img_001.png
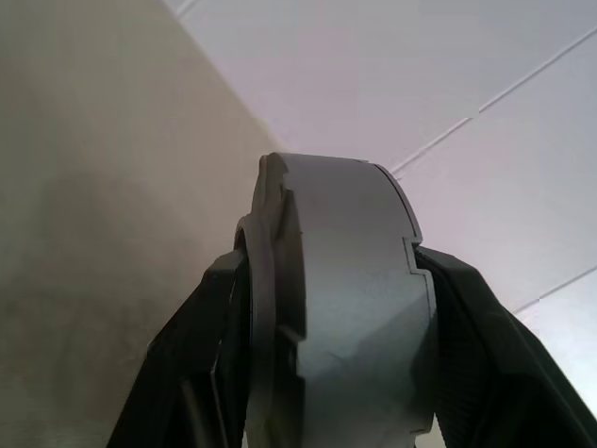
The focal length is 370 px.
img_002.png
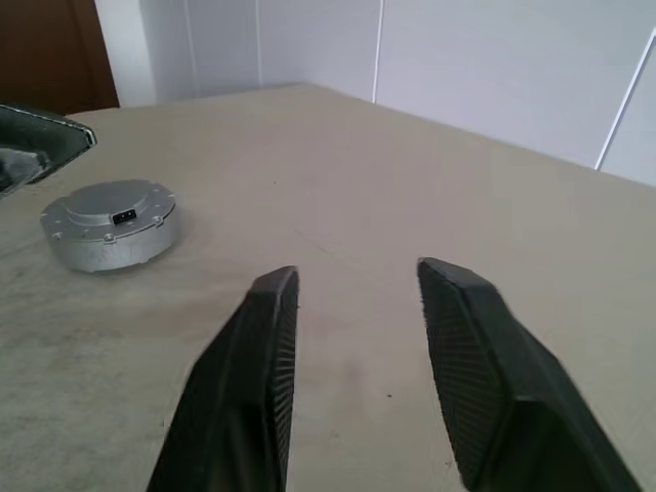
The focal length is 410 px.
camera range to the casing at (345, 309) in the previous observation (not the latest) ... 2.7 inches
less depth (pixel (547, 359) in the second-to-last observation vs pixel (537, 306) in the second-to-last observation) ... Pixel (547, 359) in the second-to-last observation
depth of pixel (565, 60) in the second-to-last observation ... 22.9 inches
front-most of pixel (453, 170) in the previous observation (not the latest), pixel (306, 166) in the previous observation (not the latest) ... Pixel (306, 166) in the previous observation (not the latest)
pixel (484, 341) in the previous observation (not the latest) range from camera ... 2.4 inches
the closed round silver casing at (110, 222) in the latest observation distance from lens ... 11.0 inches
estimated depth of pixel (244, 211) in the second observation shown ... 14.2 inches
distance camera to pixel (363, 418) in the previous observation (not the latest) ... 2.7 inches
